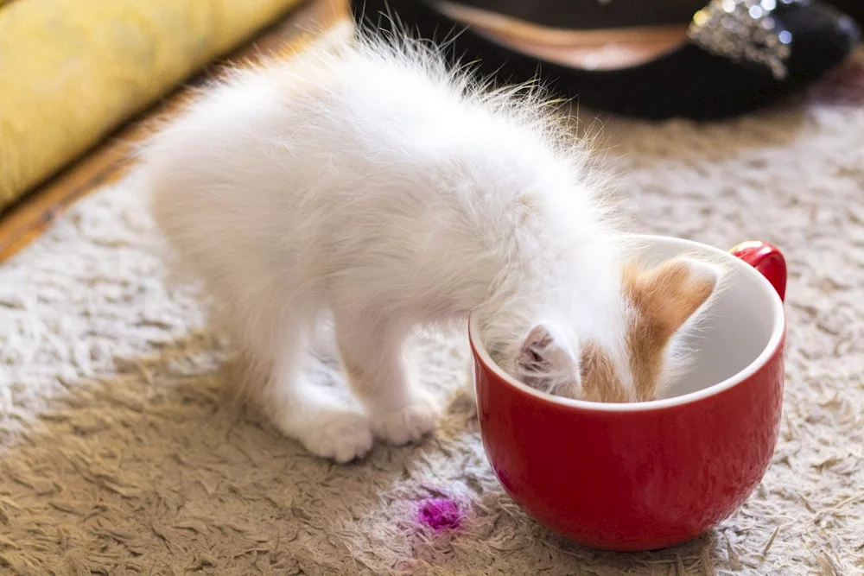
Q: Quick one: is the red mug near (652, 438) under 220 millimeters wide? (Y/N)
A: Y
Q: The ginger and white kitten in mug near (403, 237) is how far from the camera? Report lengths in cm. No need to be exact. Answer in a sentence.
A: The estimated depth of the ginger and white kitten in mug near (403, 237) from the camera is 50 centimeters.
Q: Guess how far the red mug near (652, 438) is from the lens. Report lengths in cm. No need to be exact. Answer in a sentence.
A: Measured from the camera, the red mug near (652, 438) is 44 centimeters away.
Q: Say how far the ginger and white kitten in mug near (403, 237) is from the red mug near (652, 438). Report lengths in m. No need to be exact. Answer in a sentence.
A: Measured point to point, the ginger and white kitten in mug near (403, 237) and the red mug near (652, 438) are 0.12 meters apart.
